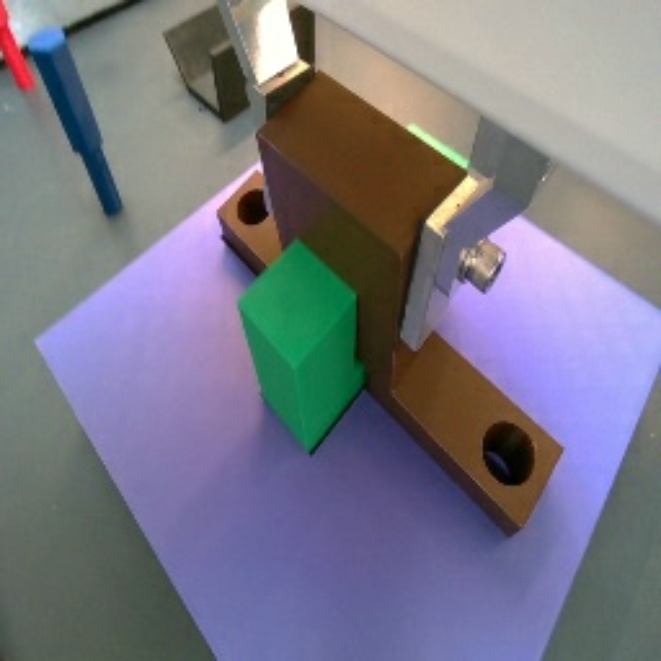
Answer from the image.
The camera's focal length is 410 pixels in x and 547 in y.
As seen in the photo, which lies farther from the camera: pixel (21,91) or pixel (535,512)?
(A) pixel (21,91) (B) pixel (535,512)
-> (A) pixel (21,91)
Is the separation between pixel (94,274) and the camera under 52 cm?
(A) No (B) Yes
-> (B) Yes
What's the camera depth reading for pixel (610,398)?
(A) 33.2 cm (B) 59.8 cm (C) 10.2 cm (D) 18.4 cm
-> (D) 18.4 cm
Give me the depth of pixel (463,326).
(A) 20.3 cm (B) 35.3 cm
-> (A) 20.3 cm
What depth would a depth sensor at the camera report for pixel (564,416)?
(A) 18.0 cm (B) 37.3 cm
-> (A) 18.0 cm
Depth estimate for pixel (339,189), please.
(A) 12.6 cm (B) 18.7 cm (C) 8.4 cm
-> (A) 12.6 cm
